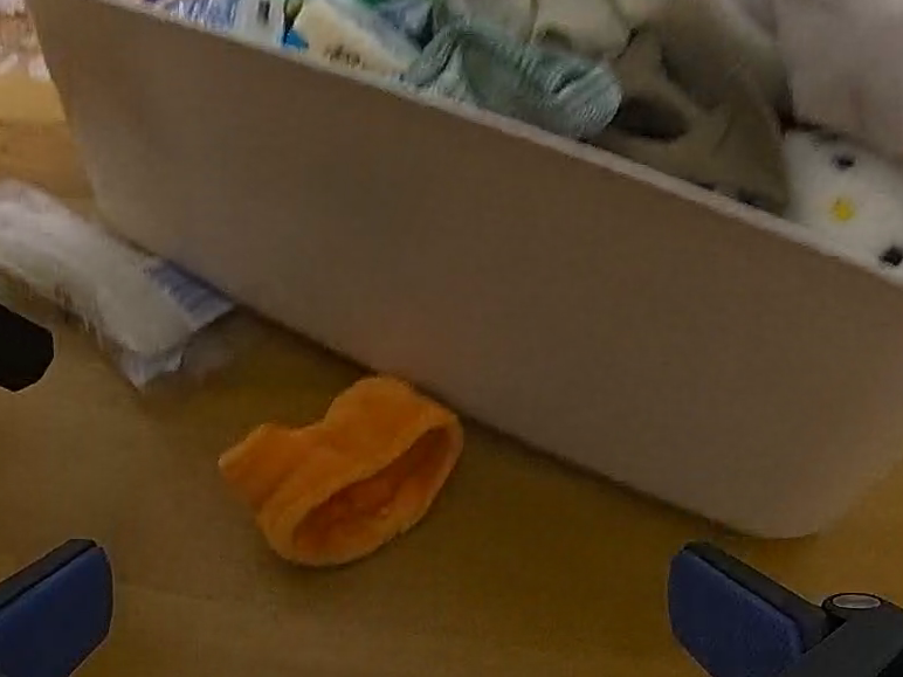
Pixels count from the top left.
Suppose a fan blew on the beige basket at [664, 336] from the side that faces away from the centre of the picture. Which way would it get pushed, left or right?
left

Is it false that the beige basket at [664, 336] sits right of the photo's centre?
no

